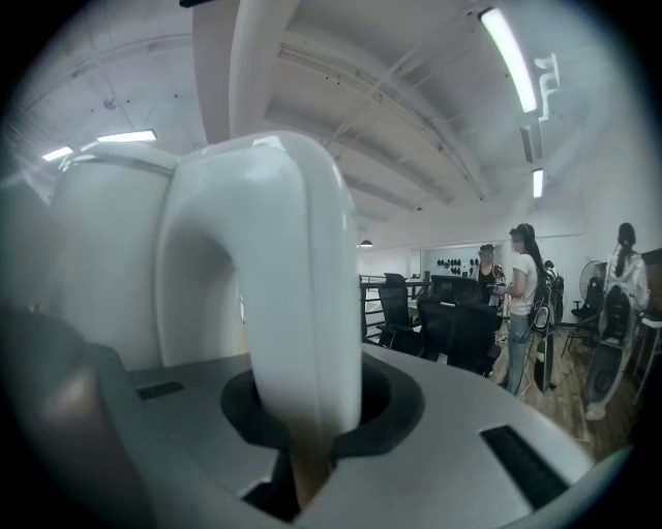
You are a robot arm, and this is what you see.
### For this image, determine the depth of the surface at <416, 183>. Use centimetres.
roughly 356.8 cm

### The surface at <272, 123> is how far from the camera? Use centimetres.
roughly 218.3 cm

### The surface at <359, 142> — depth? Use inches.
roughly 103.8 in

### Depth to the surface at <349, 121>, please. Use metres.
roughly 2.061 m

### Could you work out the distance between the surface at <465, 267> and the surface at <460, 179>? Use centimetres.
roughly 304.4 cm

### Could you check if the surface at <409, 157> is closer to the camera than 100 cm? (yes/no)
no

